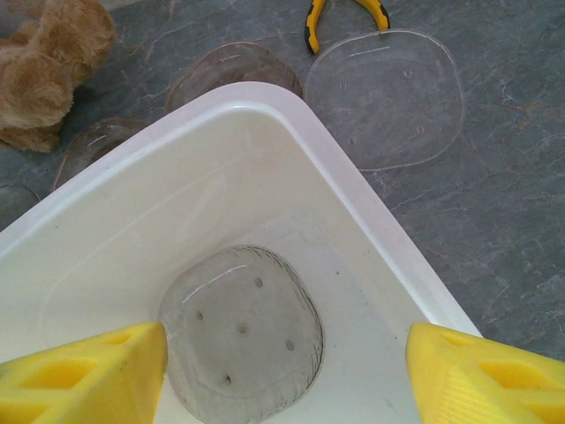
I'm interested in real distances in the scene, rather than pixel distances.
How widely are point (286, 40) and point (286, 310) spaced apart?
0.292m

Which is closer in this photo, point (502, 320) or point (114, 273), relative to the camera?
point (114, 273)

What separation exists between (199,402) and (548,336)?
0.291 m

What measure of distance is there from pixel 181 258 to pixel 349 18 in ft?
1.013

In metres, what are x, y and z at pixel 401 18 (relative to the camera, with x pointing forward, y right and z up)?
(0.365, 0.123, 0.204)

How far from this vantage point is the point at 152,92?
1.340 ft

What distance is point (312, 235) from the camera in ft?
1.078

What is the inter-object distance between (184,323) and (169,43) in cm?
32.9

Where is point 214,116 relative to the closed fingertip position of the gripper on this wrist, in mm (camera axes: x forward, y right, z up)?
(81, -36, 82)

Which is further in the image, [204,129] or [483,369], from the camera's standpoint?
[204,129]

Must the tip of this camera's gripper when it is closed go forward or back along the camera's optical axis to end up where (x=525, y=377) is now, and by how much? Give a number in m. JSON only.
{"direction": "back", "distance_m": 0.024}

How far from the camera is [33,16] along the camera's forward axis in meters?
0.450

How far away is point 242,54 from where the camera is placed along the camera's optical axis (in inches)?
15.50

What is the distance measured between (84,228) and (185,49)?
302 millimetres

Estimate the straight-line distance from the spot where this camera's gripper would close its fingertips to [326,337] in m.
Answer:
0.229

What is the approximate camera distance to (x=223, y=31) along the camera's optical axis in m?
0.408

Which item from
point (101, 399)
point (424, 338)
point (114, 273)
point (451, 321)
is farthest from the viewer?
point (114, 273)

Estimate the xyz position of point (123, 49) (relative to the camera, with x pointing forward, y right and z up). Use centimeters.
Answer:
(43.3, -20.6, 20.3)

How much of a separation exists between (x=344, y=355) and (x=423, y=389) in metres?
0.232

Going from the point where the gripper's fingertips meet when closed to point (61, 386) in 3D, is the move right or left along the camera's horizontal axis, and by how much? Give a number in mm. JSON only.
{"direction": "left", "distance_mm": 47}

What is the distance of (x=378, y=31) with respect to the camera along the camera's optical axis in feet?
1.152

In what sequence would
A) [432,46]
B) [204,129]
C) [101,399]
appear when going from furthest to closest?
[432,46] > [204,129] > [101,399]

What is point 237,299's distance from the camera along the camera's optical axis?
12.65 inches

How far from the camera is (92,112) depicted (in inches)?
16.53

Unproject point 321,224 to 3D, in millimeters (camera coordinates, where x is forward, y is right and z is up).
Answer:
(328, 34, -15)

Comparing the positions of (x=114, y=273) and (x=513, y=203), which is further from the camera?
(x=513, y=203)

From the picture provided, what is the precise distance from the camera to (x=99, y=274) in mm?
233
